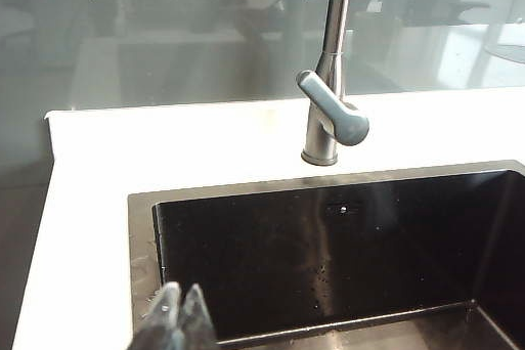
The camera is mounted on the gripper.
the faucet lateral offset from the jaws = right: 12.6 centimeters
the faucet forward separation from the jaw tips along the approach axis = 38.7 centimeters
